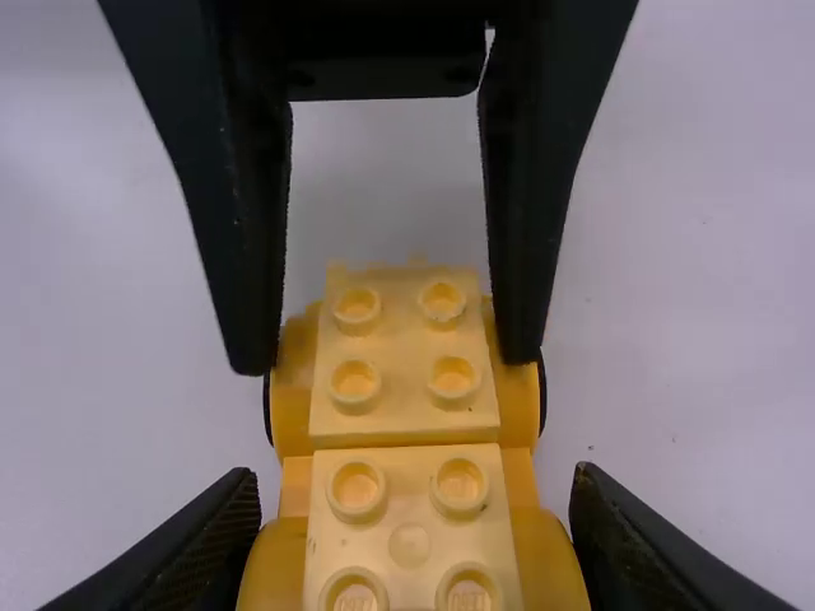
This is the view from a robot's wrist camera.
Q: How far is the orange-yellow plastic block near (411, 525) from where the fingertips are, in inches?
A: About 0.7 inches straight-line.
